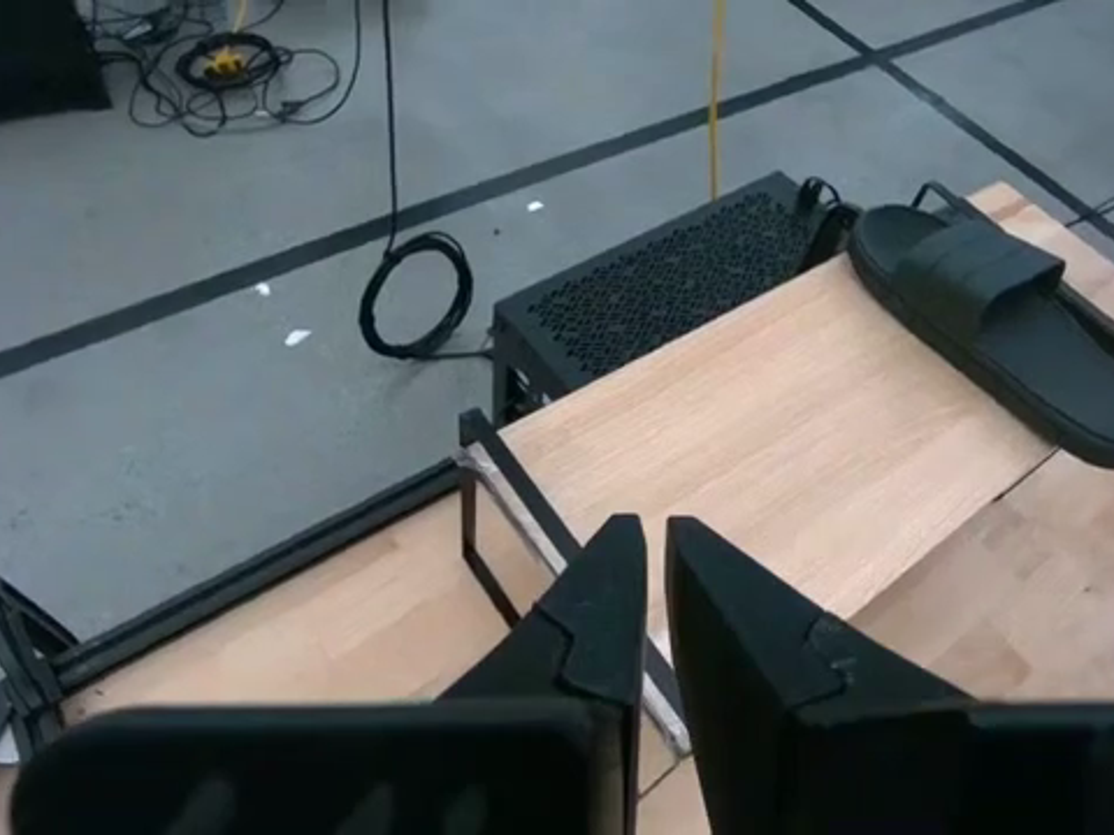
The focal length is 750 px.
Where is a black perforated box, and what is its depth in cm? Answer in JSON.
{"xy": [630, 300], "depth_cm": 108.7}
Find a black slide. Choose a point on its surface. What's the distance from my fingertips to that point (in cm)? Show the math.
Where the fingertips would meet: pixel (662, 555), depth ~ 11.0 cm
Black slide: pixel (961, 279), depth ~ 47.5 cm
Forward = object depth - fingertip depth = 47.5 - 11.0 = 36.5 cm
Right of the fingertips ~ 22.5 cm
Down from the fingertips ~ -11.1 cm
Distance = sqrt(forward**2 + right**2 + down**2) = sqrt(36.5**2 + 22.5**2 + (-11.1)**2) = 44.3 cm
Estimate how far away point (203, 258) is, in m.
1.811
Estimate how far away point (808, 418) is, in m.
0.465
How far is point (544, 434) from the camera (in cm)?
43.5
